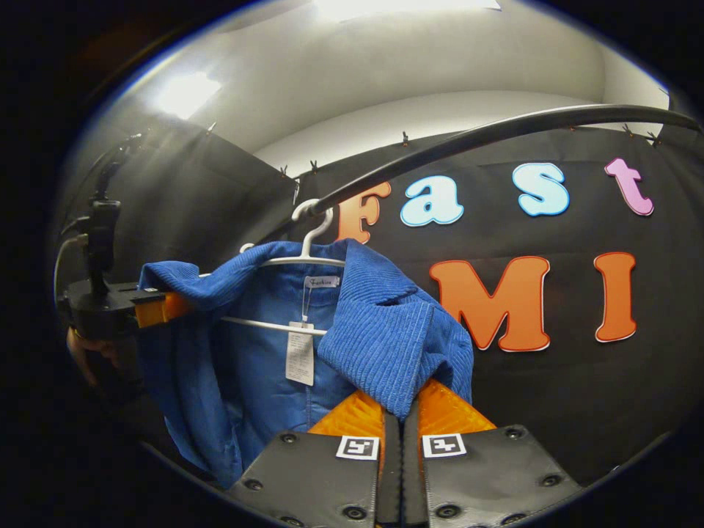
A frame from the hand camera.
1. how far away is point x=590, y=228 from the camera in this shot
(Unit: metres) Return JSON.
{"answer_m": 0.43}
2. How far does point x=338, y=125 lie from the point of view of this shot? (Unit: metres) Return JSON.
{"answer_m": 2.03}
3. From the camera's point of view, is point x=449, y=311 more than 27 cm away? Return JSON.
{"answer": true}
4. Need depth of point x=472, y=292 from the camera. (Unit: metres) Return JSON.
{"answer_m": 0.62}
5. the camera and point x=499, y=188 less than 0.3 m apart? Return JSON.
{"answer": false}
